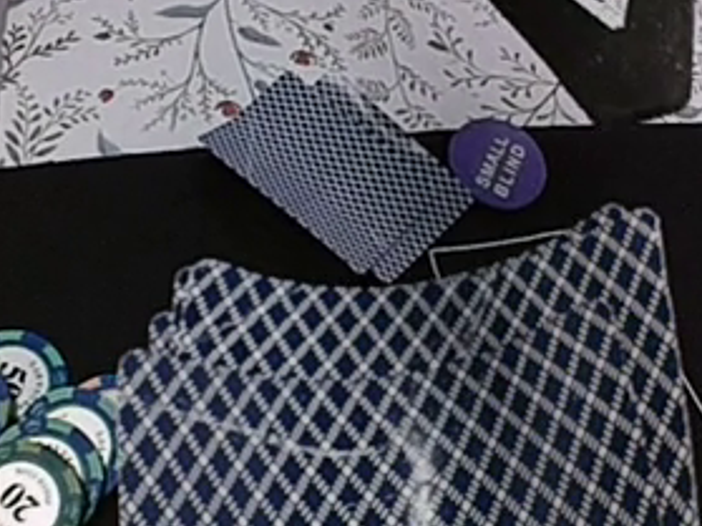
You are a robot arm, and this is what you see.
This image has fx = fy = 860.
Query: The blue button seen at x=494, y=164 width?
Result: 0.046 m
